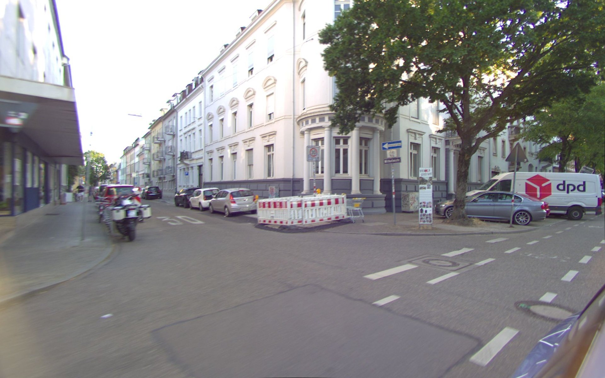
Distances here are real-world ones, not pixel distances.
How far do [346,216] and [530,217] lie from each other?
831 centimetres

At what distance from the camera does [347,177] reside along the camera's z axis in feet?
54.0

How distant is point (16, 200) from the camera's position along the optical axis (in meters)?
10.4

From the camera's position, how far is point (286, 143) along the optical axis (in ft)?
63.5

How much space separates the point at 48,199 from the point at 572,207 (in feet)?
95.2

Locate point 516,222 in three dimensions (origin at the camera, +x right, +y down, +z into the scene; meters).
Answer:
(9.78, 1.59, 14.03)

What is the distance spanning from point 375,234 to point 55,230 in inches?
414

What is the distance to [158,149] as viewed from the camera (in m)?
53.4

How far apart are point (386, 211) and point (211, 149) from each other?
18979 mm

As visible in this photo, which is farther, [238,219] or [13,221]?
[238,219]

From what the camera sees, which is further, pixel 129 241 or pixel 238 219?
pixel 238 219

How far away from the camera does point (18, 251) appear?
7.06 m

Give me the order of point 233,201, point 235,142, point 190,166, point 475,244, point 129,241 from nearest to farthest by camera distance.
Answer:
1. point 475,244
2. point 129,241
3. point 233,201
4. point 235,142
5. point 190,166

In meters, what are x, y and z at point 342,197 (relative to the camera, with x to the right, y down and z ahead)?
(1.88, 0.49, 13.17)

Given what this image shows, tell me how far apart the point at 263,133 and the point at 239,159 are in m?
4.54

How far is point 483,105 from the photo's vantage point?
14.7m

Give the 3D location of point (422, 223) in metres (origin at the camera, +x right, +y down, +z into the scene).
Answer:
(5.00, 1.47, 12.58)

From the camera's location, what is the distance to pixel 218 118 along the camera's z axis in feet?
95.9

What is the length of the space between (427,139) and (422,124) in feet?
3.66

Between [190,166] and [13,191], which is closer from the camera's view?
[13,191]

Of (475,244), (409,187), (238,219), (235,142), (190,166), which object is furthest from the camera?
(190,166)

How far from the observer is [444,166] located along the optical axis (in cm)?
2216

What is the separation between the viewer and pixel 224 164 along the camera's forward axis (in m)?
27.6
